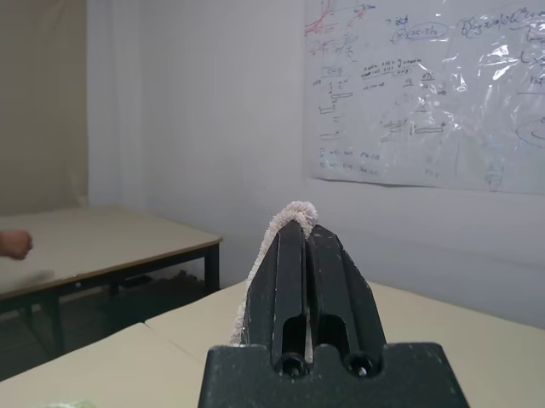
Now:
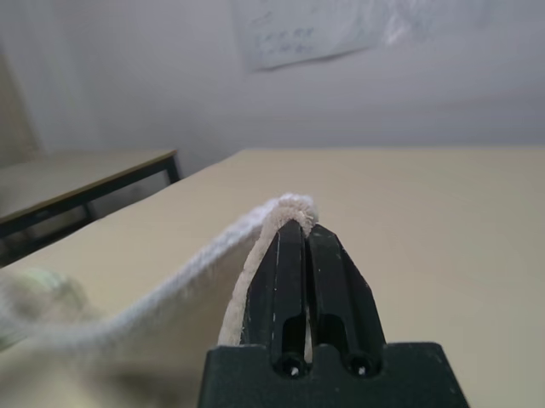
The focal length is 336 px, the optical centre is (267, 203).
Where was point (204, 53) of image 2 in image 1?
[267, 151]
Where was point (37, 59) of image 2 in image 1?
[110, 119]
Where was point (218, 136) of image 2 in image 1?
[261, 229]
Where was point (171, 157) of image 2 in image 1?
[215, 245]
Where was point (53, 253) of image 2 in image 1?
[86, 360]
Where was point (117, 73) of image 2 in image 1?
[179, 148]
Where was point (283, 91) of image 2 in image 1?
[337, 204]
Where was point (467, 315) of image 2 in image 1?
out of view
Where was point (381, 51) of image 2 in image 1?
[447, 193]
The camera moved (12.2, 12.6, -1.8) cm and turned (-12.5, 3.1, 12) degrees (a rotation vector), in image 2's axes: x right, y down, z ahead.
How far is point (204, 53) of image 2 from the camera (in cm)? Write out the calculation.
Same point in image 1: (267, 151)
Lens distortion: small
With the camera's turn undone = (267, 151) rotated by (12.5, -3.1, -12) degrees = (229, 76)
Shift in x = 229 - 204 = 25 px
Pixels from centre = 229 - 267 = -38 px
Depth = (focal length * move right - pixels from centre * move ahead) / shift = (336 * 12.2 - (-38) * (-1.8)) / 25 = (4099.2 - 68.4) / 25 = 4030.8 / 25 = 161.2 cm
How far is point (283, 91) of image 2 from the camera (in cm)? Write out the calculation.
Same point in image 1: (337, 204)
Lens distortion: small
With the camera's turn undone = (337, 204) rotated by (12.5, -3.1, -12) degrees = (311, 117)
Shift in x = 311 - 283 = 28 px
Pixels from centre = 311 - 267 = 44 px
Depth = (focal length * move right - pixels from centre * move ahead) / shift = (336 * 12.2 - 44 * (-1.8)) / 28 = (4099.2 - (-79.2)) / 28 = 4178.4 / 28 = 149.2 cm
